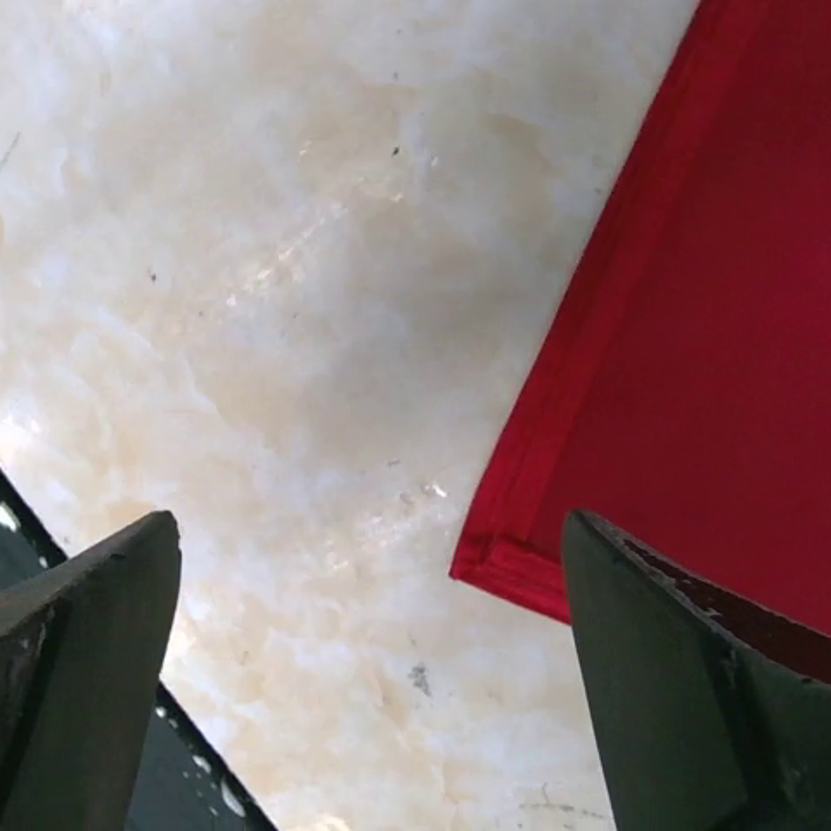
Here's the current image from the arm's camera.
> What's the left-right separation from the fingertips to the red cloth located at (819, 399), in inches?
4.5 in to the right
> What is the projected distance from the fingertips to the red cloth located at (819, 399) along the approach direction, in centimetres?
4.7 cm
